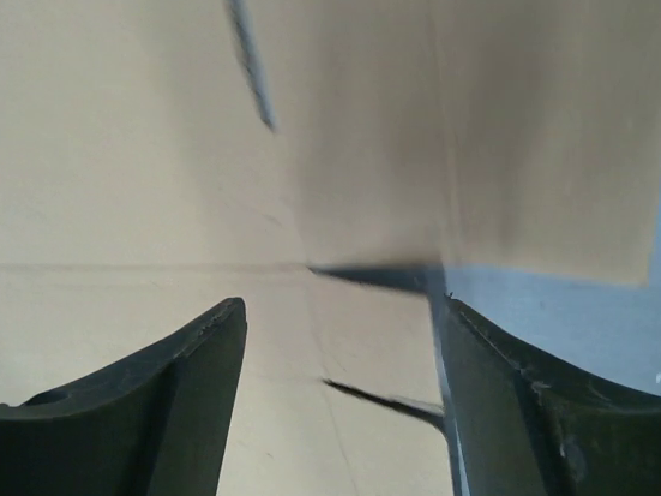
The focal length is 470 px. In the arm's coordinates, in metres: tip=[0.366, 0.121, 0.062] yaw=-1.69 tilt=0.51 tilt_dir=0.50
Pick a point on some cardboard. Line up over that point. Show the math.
Cardboard: at (473, 105)
Where the gripper would land: (375, 246)
Offset right in the image: about 0.031 m
Offset up in the image: about 0.057 m
Image right, in the arm's axes = (cos(yaw), sin(yaw)) = (cos(-1.69), sin(-1.69)) = (-0.119, -0.993)
Image up, in the arm's axes = (-sin(yaw), cos(yaw)) = (0.993, -0.119)
Move = offset right * image right + offset up * image up = 0.031 * (-0.119, -0.993) + 0.057 * (0.993, -0.119) = (0.053, -0.038) m
Goal = tip + move = (0.366, 0.121) + (0.053, -0.038) = (0.419, 0.083) m
Distance to move = sqrt(0.053^2 + (-0.038)^2) = 0.065 m
Lined up before the move (within 0.02 m)? 0.065 >= 0.02, so no
